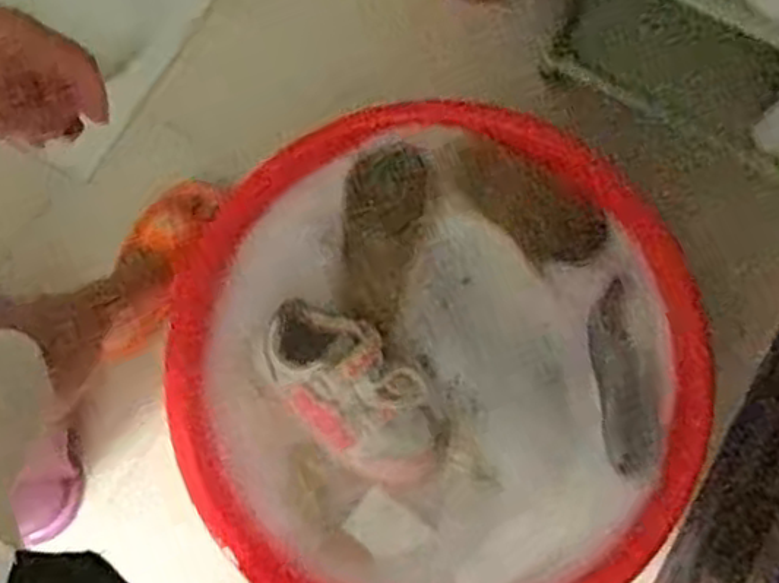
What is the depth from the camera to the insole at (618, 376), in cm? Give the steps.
Edges: (609, 280), (641, 474)
Physical size across the line of sight ≈ 21.1 cm
Apparent size = sqrt((641 - 609)^2 + (474 - 280)^2) = 197 px
Focal length ≈ 920 px
Depth = focal length * physical size / apparent size = 920 * 21.1 / 197 = 98.5 cm
